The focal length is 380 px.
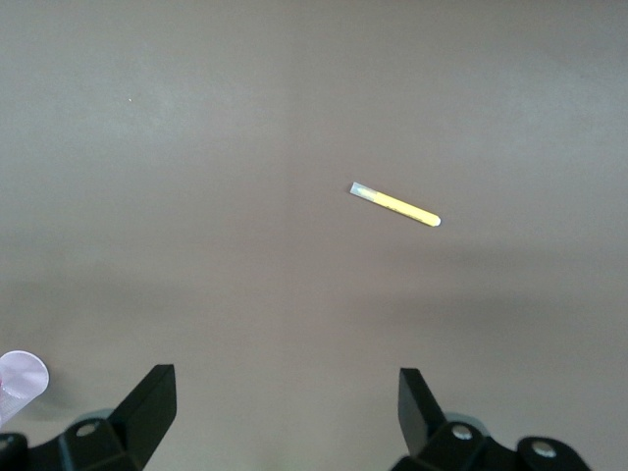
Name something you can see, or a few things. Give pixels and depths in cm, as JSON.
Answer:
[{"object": "yellow pen", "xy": [395, 204], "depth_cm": 52.1}]

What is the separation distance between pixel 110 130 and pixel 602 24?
2.175 ft

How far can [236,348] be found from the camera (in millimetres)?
579

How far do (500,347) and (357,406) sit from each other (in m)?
0.237

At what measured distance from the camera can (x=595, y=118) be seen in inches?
19.83

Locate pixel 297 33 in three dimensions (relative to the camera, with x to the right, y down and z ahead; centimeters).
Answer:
(-2.4, -26.4, 49.1)

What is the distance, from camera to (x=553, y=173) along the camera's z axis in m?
0.519

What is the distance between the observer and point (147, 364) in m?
0.587

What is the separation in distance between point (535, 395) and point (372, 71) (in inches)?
21.40

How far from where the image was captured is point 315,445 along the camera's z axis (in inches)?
24.00

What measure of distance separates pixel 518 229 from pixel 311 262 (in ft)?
0.976

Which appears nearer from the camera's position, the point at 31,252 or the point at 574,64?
the point at 574,64

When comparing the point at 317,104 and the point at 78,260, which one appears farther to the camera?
the point at 78,260

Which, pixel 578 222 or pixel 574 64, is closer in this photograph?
pixel 574 64

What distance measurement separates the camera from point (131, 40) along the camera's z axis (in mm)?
495

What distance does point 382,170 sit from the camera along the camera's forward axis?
522 mm

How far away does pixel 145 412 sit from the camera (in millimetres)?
122

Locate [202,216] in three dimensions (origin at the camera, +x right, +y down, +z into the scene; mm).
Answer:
(-162, -29, 540)
